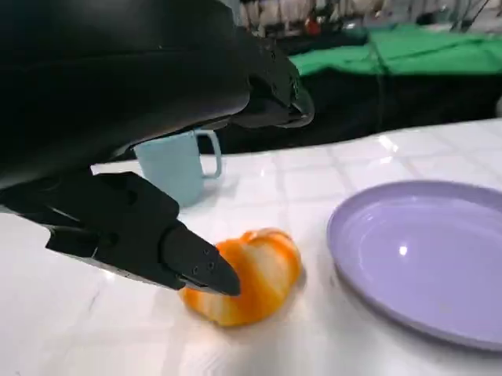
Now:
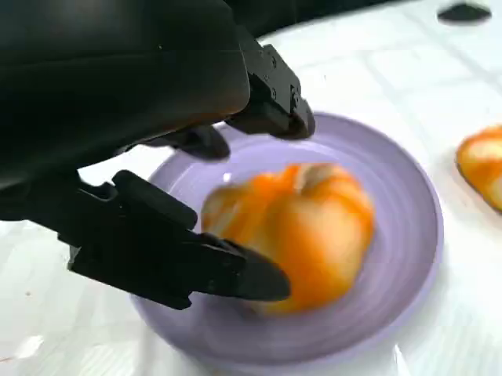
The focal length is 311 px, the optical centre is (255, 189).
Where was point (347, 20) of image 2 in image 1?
[438, 130]
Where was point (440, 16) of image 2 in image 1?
out of view
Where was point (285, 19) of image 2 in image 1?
[370, 127]
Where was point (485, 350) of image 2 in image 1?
out of view
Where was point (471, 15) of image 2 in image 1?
out of view
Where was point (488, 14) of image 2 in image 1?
out of view
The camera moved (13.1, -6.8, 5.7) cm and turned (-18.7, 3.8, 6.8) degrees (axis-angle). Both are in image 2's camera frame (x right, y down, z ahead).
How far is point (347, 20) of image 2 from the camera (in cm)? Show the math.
In image 1: (438, 130)
Lens distortion: small
Corrected for the turn = (438, 130) rotated by (18.7, -3.8, -6.8) degrees = (419, -5)
Parallax in x = 419 − 347 = 72 px
Pixels from centre = 419 − 255 = 164 px
Depth = (focal length × move right − pixels from centre × move ahead) / parallax = (311 × 13.1 − 164 × 5.7) / 72 = (4074.1 − 934.8) / 72 = 3139.3 / 72 = 43.6 cm
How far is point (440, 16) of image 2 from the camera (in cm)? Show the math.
In image 1: out of view, so can't triangulate
Estimated depth ≈ 38.8 cm
